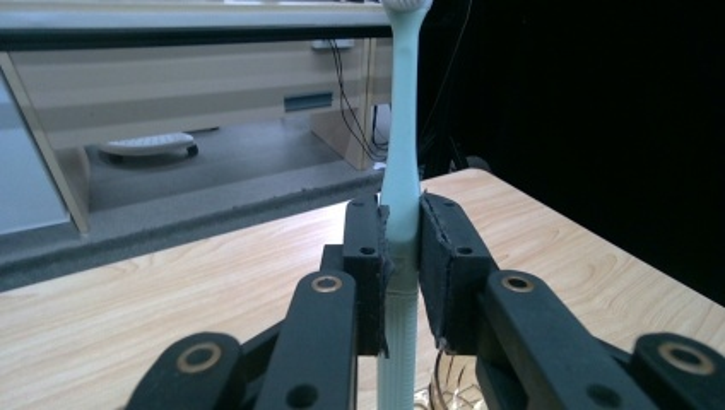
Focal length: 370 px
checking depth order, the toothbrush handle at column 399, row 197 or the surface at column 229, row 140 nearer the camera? toothbrush handle at column 399, row 197
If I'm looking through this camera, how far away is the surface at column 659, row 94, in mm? 947
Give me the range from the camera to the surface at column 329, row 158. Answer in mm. 1928
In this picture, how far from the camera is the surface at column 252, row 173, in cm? 174.2
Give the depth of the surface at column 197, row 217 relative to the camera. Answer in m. 1.429
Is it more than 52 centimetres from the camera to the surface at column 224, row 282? No.
